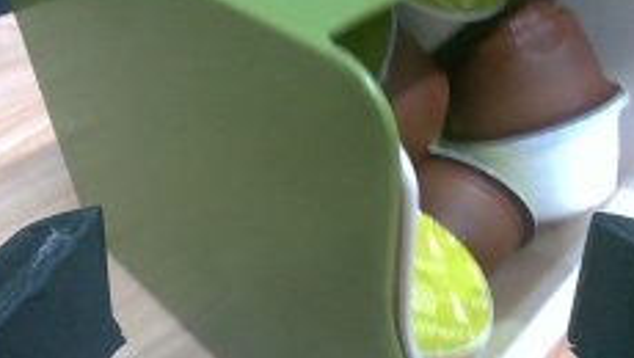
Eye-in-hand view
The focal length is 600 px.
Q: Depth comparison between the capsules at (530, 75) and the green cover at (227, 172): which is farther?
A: Of the capsules at (530, 75) and the green cover at (227, 172), the more remote from the camera is the capsules.
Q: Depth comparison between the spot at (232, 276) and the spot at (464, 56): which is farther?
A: Of the spot at (232, 276) and the spot at (464, 56), the more remote from the camera is the spot at (464, 56).
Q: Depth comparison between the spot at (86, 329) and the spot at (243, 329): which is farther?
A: Of the spot at (86, 329) and the spot at (243, 329), the more remote from the camera is the spot at (243, 329).
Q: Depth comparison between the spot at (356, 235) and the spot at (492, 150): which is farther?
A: Of the spot at (356, 235) and the spot at (492, 150), the more remote from the camera is the spot at (492, 150).
